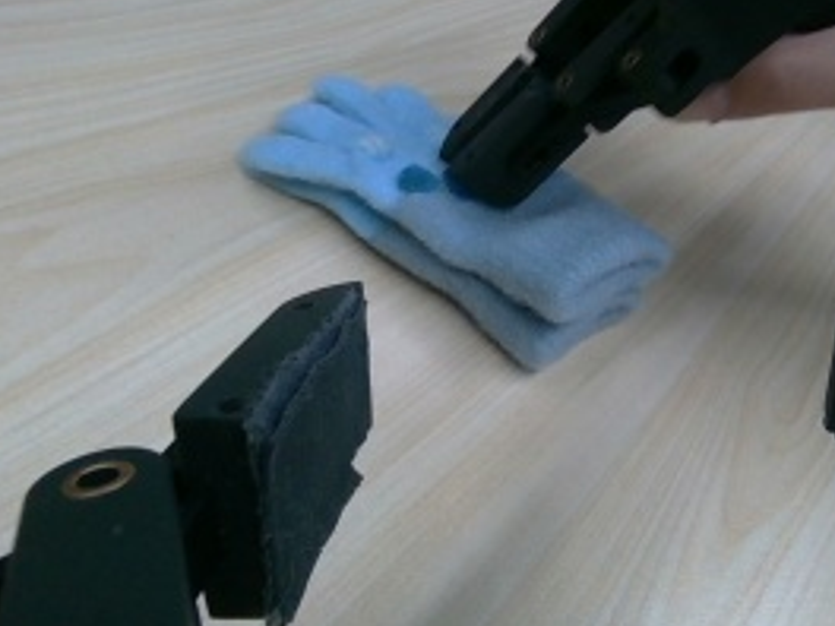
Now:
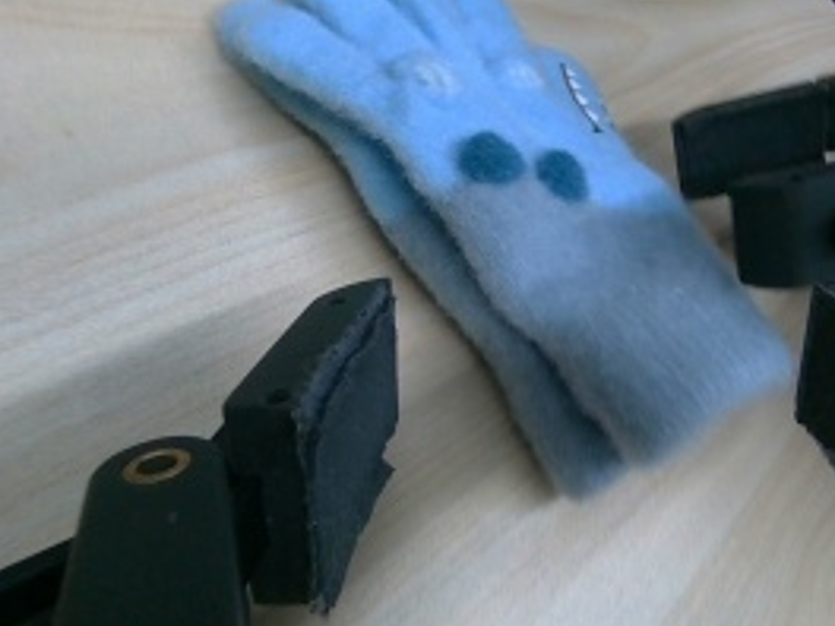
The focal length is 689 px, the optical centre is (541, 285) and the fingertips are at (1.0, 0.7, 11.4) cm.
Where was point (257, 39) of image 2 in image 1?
[263, 157]
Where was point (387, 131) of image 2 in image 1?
[349, 182]
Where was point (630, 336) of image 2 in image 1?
[524, 245]
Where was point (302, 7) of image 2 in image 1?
[286, 133]
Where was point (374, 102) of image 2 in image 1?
[338, 169]
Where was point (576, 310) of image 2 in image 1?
[490, 243]
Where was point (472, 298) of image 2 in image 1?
[431, 261]
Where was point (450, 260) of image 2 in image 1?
[412, 244]
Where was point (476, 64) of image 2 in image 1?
[402, 133]
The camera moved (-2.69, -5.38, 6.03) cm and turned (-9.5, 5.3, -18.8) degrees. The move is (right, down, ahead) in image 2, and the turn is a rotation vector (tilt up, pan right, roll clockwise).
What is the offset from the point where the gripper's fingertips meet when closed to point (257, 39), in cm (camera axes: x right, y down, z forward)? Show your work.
Match in image 1: (263, 157)
Lens distortion: small
Without the rotation = (263, 157) rotated by (9.5, -5.3, 18.8) degrees = (250, -77)
Parallax in y = -77 − 39 = -116 px
Pixels from centre = -77 − 285 = -362 px
Depth = (focal length × move down − pixels from centre × move ahead) / parallax = (689 × (-5.38) − (-362) × 6.03) / (-116) = (-3706.82 − (-2182.86)) / (-116) = -1523.96 / (-116) = 13.1 cm
Right of the camera = (x − centre x) × depth / focal length = (257 − 541) × 13.1 / 689 = -5.4 cm
Down from the camera = (y − centre y) × depth / focal length = (39 − 285) × 13.1 / 689 = -4.7 cm
From the fingertips = (right, down, depth) − fingertips = (-5.4, -4.7, 13.1) − (1.0, 0.7, 11.4) = (-6.4, -5.4, 1.7) cm
Between the fingers? no
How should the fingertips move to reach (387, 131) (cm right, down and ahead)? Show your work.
Match in image 1: (349, 182)
Lens distortion: small
Without the rotation = (349, 182) rotated by (9.5, -5.3, 18.8) degrees = (335, -15)
Parallax in y = -15 − 131 = -146 px
Pixels from centre = -15 − 285 = -300 px
Depth = (focal length × move down − pixels from centre × move ahead) / parallax = (689 × (-5.38) − (-300) × 6.03) / (-146) = (-3706.82 − (-1809)) / (-146) = -1897.82 / (-146) = 13.0 cm
Right of the camera = (x − centre x) × depth / focal length = (387 − 541) × 13.0 / 689 = -2.9 cm
Down from the camera = (y − centre y) × depth / focal length = (131 − 285) × 13.0 / 689 = -2.9 cm
From the fingertips = (right, down, depth) − fingertips = (-2.9, -2.9, 13.0) − (1.0, 0.7, 11.4) = (-3.9, -3.6, 1.6) cm
Between the fingers? no
